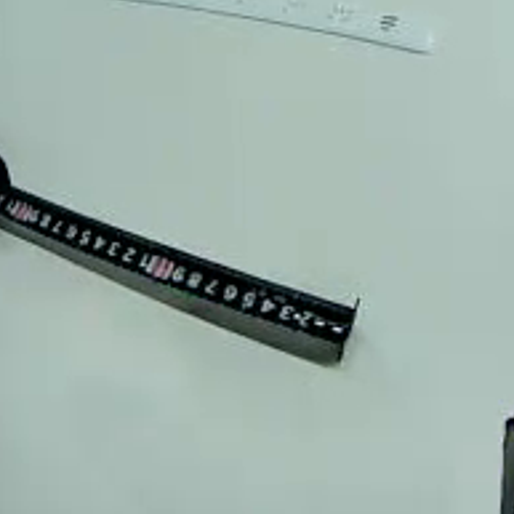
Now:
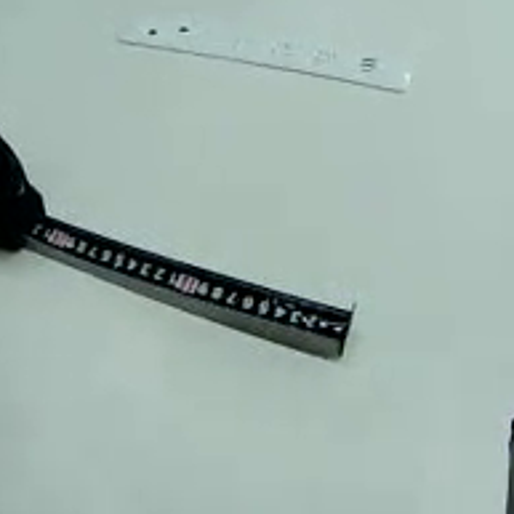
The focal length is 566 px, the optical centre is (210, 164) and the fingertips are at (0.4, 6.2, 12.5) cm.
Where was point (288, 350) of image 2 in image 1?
[277, 350]
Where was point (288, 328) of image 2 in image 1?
[277, 326]
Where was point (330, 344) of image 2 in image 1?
[327, 347]
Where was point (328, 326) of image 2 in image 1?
[326, 325]
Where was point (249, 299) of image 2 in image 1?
[231, 289]
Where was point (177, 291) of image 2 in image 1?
[147, 276]
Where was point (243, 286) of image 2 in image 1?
[226, 273]
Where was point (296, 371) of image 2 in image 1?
[292, 370]
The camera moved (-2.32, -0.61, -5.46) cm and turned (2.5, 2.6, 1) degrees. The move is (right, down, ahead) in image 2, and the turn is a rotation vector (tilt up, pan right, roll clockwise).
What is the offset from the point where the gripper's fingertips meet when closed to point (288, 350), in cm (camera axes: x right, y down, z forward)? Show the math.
Match in image 1: (277, 350)
Lens distortion: small
Without the rotation = (277, 350) rotated by (-2.5, -2.6, -1) degrees = (255, 376)
Parallax in x = 255 - 288 = -33 px
Pixels from centre = 255 - 210 = 45 px
Depth = (focal length * move right - pixels from centre * move ahead) / parallax = (566 * (-2.32) - 45 * (-5.46)) / (-33) = (-1313.12 - (-245.7)) / (-33) = -1067.42 / (-33) = 32.3 cm
Right of the camera: about 4.6 cm
Down from the camera: about 11.1 cm
From the fingertips = (right, down, depth) - fingertips = (4.6, 11.1, 32.3) - (0.4, 6.2, 12.5) = (4.2, 4.9, 19.8) cm
Would closing now pinch that exact spot? no
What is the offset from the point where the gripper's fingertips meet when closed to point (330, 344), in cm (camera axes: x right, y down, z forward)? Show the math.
Match in image 1: (327, 347)
Lens distortion: large, but it mostly cancels out here
Without the rotation = (327, 347) rotated by (-2.5, -2.6, -1) degrees = (305, 371)
Parallax in y = 371 - 344 = 27 px
Pixels from centre = 371 - 164 = 207 px
Depth = (focal length * move down - pixels from centre * move ahead) / parallax = (566 * (-0.61) - 207 * (-5.46)) / 27 = (-345.26 - (-1130.22)) / 27 = 784.96 / 27 = 29.1 cm
Right of the camera: about 6.5 cm
Down from the camera: about 9.8 cm
From the fingertips = (right, down, depth) - fingertips = (6.5, 9.8, 29.1) - (0.4, 6.2, 12.5) = (6.1, 3.6, 16.6) cm
Would closing now pinch that exact spot? no
